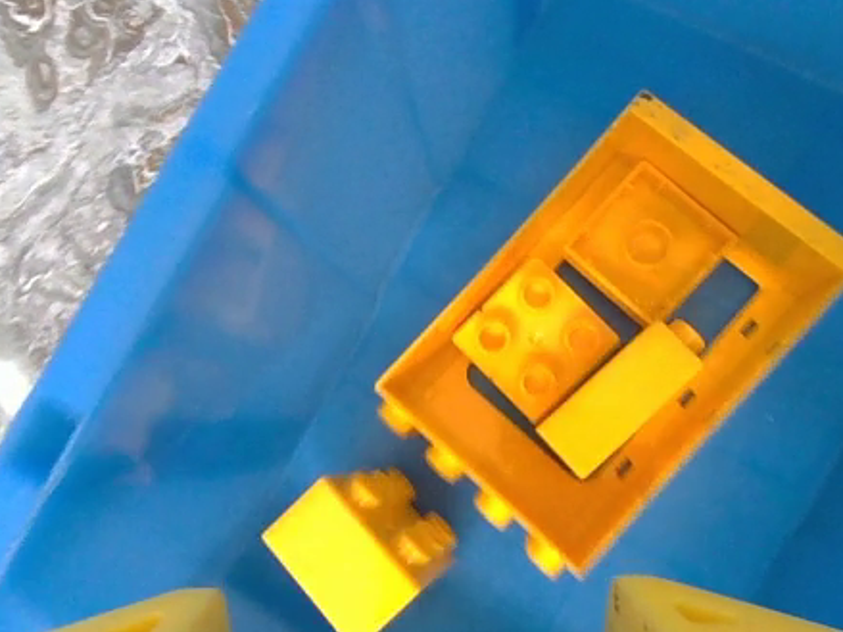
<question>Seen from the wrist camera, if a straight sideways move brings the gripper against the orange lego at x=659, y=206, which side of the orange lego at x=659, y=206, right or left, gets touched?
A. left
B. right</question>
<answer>A</answer>
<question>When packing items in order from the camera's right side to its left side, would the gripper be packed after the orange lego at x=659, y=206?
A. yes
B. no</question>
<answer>A</answer>
